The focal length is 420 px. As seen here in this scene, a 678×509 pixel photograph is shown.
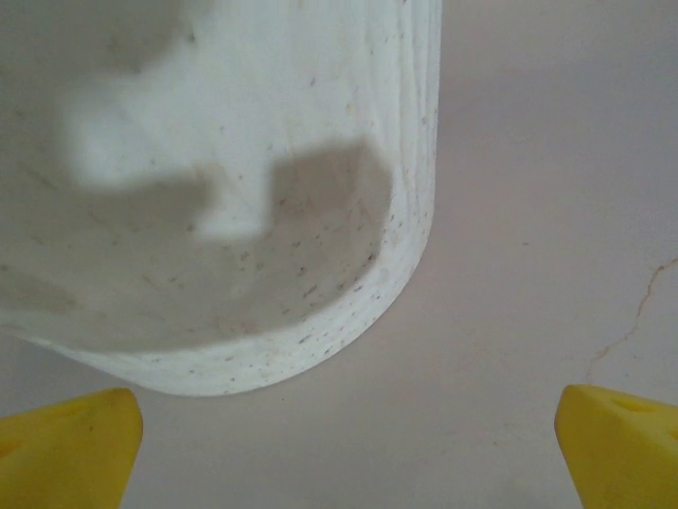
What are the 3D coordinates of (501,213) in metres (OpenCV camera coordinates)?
(0.083, -0.021, 0.212)

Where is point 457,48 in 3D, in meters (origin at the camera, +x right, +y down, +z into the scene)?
(0.088, -0.153, 0.309)

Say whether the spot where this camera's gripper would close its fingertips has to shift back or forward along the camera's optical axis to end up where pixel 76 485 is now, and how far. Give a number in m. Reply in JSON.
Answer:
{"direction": "back", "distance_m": 0.019}

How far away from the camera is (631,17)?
0.927ft

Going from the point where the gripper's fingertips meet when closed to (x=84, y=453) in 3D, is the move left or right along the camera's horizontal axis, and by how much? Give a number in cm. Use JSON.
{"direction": "left", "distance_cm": 4.9}

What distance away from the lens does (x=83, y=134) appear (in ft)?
0.23

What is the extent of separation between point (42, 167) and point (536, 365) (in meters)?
0.17

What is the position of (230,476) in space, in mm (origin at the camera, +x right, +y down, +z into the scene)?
(-44, 90, 168)

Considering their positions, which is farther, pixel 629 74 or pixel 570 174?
pixel 629 74

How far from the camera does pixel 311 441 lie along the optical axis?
0.17 meters

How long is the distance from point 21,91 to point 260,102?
39 millimetres

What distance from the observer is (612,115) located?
23.5 cm

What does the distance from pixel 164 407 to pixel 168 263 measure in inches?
4.71

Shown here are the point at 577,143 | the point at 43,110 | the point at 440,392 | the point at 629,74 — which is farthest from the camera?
the point at 629,74

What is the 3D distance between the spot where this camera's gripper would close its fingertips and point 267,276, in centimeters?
4.6

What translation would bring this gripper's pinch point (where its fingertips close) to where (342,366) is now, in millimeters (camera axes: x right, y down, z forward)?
(0, 15, 91)

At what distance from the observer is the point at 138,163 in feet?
0.26

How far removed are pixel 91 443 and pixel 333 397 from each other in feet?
0.36

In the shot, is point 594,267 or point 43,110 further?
point 594,267

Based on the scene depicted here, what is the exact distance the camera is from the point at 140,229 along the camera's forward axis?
90 millimetres

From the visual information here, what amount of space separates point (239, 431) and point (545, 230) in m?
0.17

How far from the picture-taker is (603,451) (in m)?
0.08

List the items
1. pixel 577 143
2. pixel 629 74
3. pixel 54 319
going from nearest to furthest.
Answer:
pixel 54 319, pixel 577 143, pixel 629 74

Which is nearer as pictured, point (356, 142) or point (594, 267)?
point (356, 142)

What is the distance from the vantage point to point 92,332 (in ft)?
0.39

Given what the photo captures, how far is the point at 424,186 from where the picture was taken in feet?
0.56

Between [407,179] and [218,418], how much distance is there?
130 mm
